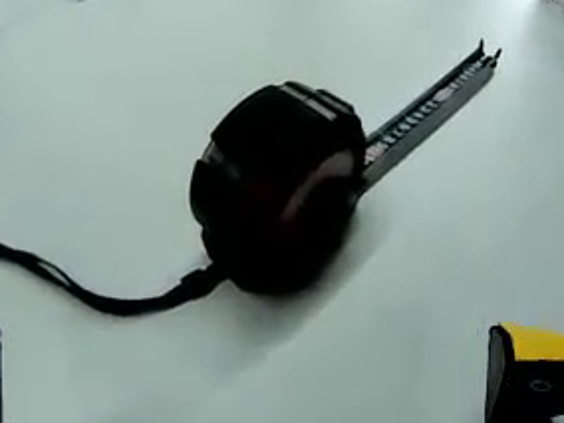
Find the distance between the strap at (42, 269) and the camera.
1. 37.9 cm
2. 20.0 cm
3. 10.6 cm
2
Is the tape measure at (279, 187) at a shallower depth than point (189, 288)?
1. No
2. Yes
2
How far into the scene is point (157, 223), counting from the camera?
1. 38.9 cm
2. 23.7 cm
2
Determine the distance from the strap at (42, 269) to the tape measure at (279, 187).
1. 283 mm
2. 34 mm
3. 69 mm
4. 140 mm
4
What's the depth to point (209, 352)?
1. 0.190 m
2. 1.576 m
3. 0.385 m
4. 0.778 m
1
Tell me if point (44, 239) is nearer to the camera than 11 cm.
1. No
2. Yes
1
